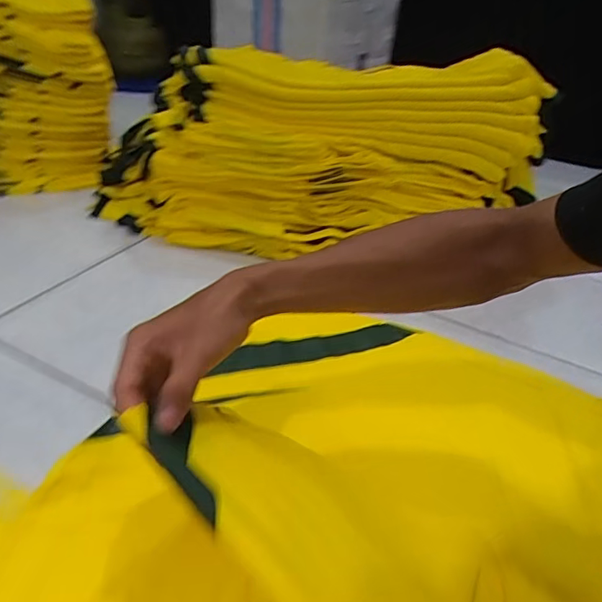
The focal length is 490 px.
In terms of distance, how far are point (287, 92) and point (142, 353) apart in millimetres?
532

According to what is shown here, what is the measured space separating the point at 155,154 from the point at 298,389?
0.48 m

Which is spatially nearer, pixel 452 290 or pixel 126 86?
pixel 452 290

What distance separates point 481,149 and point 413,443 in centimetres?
45.4

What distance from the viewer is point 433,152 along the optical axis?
0.76 metres

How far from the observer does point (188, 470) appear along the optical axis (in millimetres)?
324

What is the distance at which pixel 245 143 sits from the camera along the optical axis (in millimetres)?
766

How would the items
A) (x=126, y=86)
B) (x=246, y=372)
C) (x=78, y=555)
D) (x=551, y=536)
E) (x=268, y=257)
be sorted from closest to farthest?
(x=78, y=555)
(x=551, y=536)
(x=246, y=372)
(x=268, y=257)
(x=126, y=86)

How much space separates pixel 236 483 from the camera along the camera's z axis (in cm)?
33.9

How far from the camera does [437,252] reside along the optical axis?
1.329ft

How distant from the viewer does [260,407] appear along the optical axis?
57.5 cm

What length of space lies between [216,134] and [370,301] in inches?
18.81

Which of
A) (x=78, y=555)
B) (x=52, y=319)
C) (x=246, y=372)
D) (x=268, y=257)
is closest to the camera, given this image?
(x=78, y=555)

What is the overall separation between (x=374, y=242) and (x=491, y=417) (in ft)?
1.07

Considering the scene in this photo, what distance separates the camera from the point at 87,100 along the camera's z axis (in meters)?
0.96

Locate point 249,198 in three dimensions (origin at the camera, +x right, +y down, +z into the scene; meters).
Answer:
(-0.083, -0.166, 0.803)

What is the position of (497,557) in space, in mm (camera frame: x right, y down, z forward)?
(177, 232, 447)

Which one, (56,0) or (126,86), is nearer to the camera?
(56,0)

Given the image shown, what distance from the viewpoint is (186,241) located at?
0.86 m

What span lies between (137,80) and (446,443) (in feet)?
5.37

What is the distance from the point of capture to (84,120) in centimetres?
97.8

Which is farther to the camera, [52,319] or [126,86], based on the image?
[126,86]

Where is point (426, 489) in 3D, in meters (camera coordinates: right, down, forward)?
(0.129, 0.194, 0.508)
